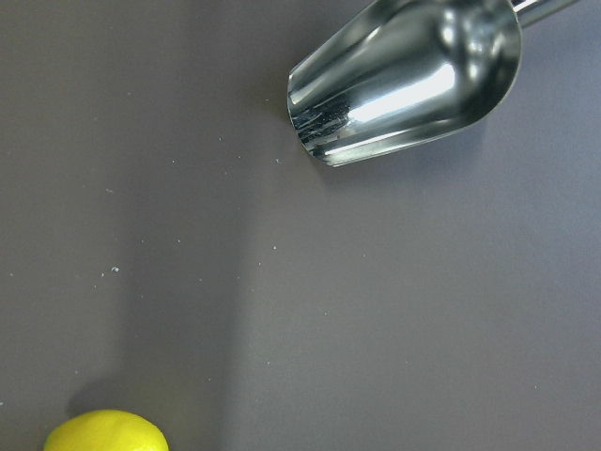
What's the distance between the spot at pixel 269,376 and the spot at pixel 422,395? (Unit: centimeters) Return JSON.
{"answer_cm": 11.5}

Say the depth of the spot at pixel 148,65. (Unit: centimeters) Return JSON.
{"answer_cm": 30.7}

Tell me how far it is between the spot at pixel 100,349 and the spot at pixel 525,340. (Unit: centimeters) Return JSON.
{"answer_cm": 31.6}

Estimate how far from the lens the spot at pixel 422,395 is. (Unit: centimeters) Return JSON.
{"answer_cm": 32.5}

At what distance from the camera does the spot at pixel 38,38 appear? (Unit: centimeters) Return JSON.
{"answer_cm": 30.7}

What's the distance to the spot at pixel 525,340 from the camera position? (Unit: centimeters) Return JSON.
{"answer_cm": 31.9}

